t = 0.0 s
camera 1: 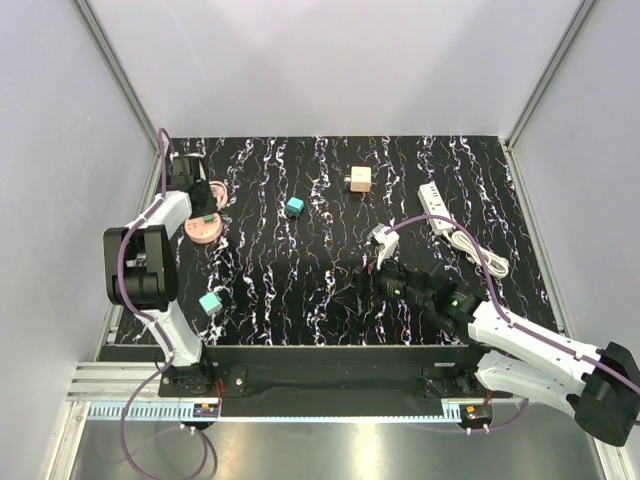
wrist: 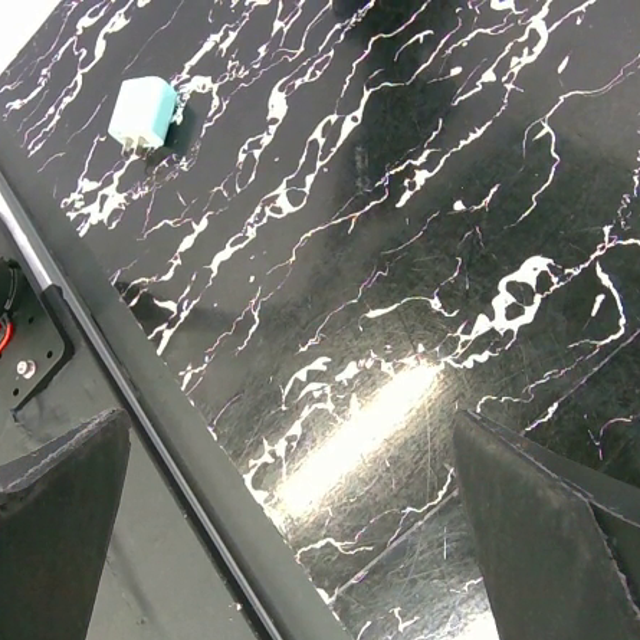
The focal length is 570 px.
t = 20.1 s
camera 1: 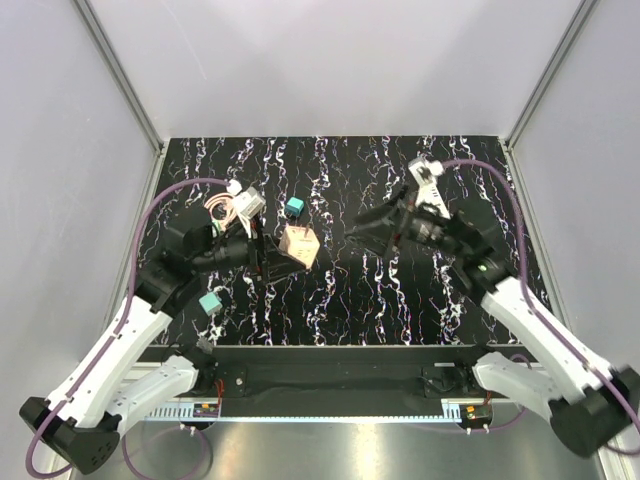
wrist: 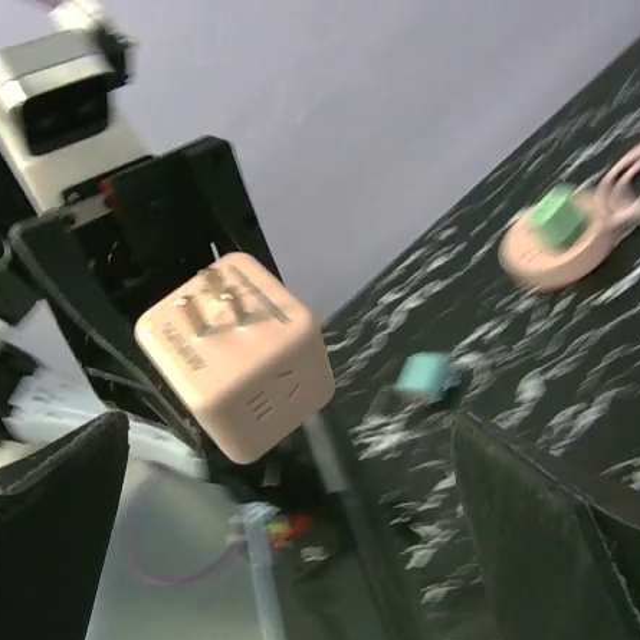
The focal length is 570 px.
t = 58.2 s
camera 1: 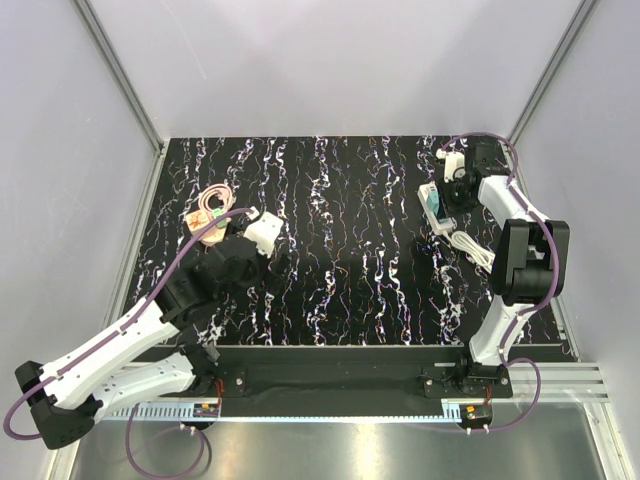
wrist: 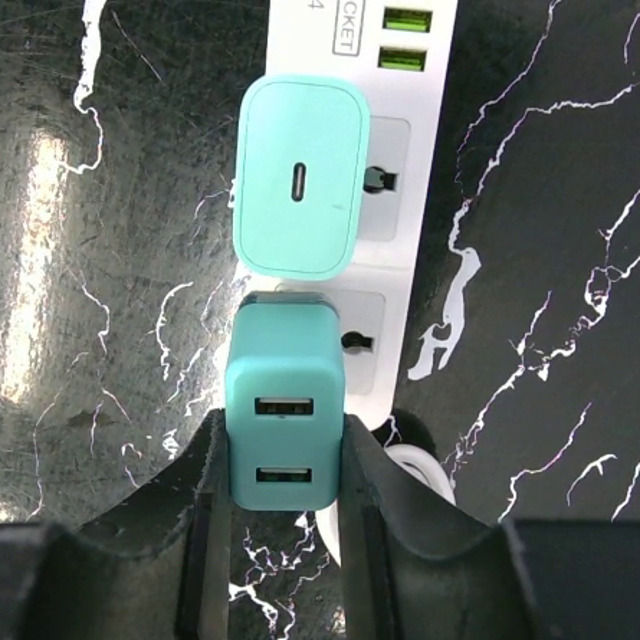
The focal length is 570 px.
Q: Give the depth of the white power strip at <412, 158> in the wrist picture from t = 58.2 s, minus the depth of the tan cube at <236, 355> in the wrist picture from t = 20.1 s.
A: -47 millimeters.
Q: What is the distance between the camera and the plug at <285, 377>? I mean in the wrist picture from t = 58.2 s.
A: About 118 millimeters.
